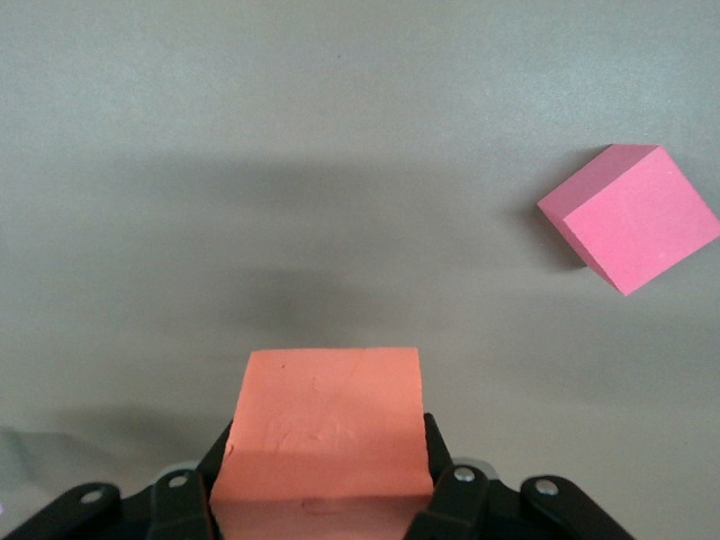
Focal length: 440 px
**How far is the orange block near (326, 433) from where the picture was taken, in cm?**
13.3 cm

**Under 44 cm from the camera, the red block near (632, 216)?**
yep

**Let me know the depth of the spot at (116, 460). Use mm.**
423 mm

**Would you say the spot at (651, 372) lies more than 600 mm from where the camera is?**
nope

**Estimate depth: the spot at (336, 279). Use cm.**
33.1 cm

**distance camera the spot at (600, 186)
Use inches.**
9.4 in

